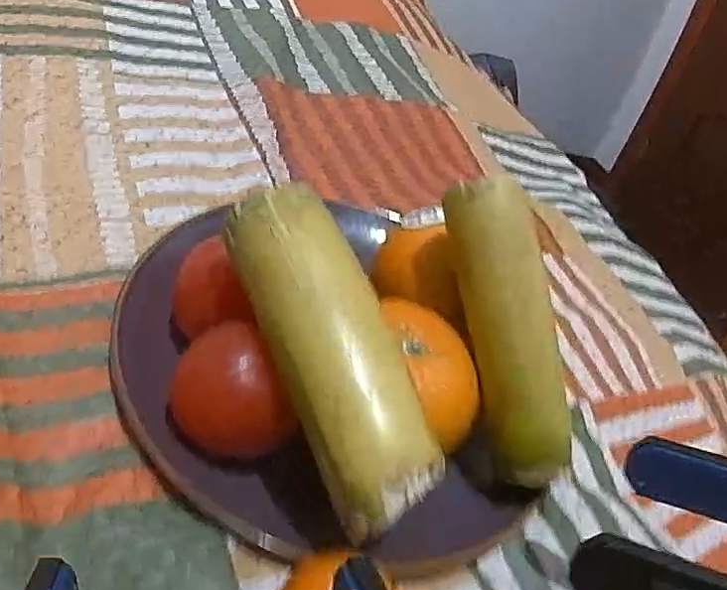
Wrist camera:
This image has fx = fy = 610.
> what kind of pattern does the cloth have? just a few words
patchwork of stripes and blocks
> Figure out whether the tomatoes near x=232, y=388 or the spot at pixel x=408, y=256 is nearer the camera.
the tomatoes near x=232, y=388
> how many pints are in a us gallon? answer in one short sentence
there are 8 pints in a us gallon.
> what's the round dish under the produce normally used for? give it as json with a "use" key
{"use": "serving or holding food"}
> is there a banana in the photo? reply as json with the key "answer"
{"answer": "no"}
